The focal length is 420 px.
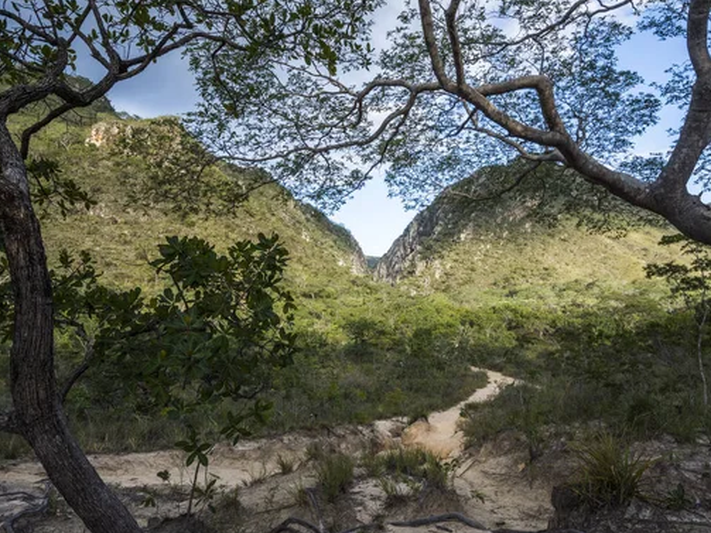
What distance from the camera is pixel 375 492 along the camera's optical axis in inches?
173

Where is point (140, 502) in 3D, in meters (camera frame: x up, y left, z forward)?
(-2.67, 2.42, 4.85)

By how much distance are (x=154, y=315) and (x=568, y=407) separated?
6557 mm

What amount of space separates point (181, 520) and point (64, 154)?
150 ft

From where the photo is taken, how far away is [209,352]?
77.5 inches

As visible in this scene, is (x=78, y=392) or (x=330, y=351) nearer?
(x=78, y=392)

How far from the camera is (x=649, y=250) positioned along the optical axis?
55052 mm

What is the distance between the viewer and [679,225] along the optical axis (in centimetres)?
388

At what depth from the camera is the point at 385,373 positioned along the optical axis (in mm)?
16419

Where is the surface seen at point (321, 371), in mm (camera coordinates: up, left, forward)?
(-4026, 1264, 16080)

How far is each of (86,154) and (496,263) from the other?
4816cm

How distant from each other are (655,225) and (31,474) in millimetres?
10283

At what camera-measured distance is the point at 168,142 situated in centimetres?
541

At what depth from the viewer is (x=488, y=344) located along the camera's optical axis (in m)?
24.2

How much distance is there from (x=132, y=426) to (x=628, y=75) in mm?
10767

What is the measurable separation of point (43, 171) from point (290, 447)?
6490 mm

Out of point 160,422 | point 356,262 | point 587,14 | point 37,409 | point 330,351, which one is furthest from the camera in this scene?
point 356,262

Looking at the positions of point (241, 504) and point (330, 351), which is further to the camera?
point (330, 351)

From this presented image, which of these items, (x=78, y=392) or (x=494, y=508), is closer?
(x=494, y=508)

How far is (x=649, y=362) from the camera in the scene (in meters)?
10.5

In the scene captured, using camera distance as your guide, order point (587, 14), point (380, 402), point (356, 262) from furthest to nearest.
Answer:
point (356, 262)
point (380, 402)
point (587, 14)

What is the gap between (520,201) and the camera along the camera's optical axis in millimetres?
7780

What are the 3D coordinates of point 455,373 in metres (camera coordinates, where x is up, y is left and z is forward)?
(-4.42, -4.16, 16.86)
